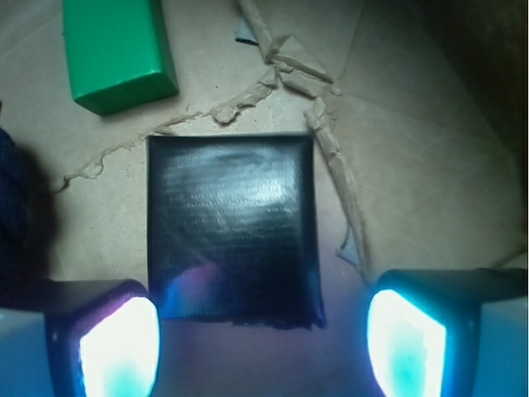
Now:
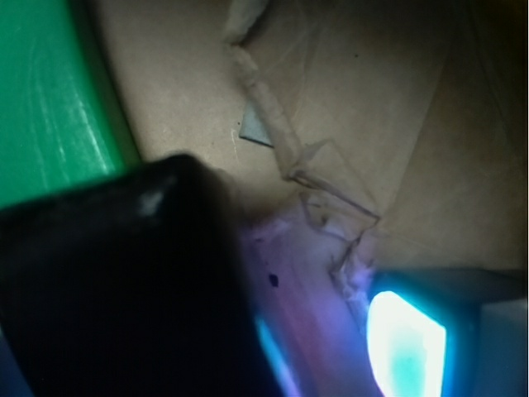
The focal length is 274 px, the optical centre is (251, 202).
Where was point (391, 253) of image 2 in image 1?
[343, 107]
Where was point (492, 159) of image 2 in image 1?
[415, 46]
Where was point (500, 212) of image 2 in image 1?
[428, 81]
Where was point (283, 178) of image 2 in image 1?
[264, 61]
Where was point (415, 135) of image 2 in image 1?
[353, 32]
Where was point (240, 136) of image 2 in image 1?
[236, 39]
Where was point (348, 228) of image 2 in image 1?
[310, 91]
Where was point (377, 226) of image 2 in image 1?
[331, 89]
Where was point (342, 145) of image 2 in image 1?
[303, 40]
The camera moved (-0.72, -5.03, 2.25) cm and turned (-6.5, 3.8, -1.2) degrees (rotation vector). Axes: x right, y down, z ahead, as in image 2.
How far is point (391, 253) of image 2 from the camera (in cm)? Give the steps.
In image 1: (343, 107)
Lens distortion: small
With the camera's turn undone = (343, 107) rotated by (6.5, -3.8, 1.2) degrees = (329, 75)
Shift in y = 75 - 253 = -178 px
Pixels from centre = 75 - 202 = -127 px
Depth = (focal length * move down - pixels from centre * move ahead) / shift = (274 * (-5.03) - (-127) * 2.25) / (-178) = (-1378.22 - (-285.75)) / (-178) = -1092.47 / (-178) = 6.1 cm
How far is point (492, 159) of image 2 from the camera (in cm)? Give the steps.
In image 1: (415, 46)
Lens distortion: too large to triangulate
Estimated depth ~ 6.0 cm
